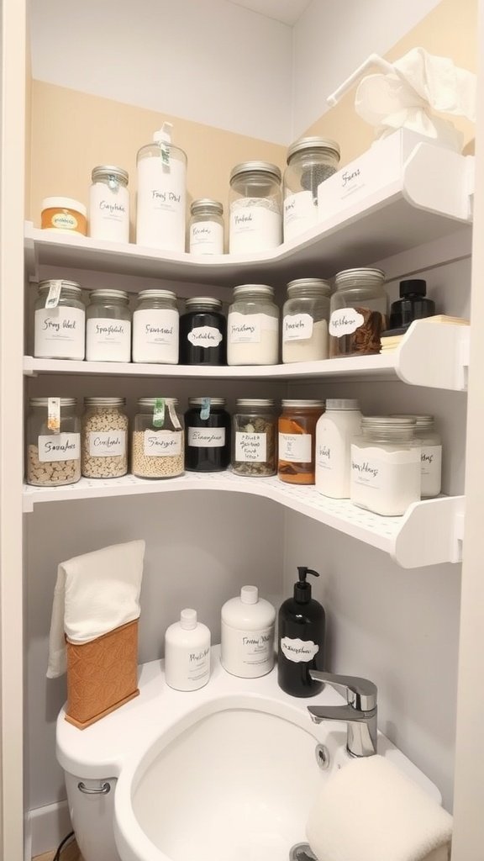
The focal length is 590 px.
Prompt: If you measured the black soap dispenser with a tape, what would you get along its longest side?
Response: 21 cm

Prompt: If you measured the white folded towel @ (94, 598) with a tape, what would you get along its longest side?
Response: 25 cm

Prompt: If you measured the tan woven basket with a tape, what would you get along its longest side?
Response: 18 cm

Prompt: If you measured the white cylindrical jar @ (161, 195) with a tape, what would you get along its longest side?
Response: 17 cm

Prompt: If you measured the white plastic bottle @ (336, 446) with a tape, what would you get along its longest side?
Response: 13 cm

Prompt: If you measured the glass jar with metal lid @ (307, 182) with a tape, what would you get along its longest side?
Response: 15 cm

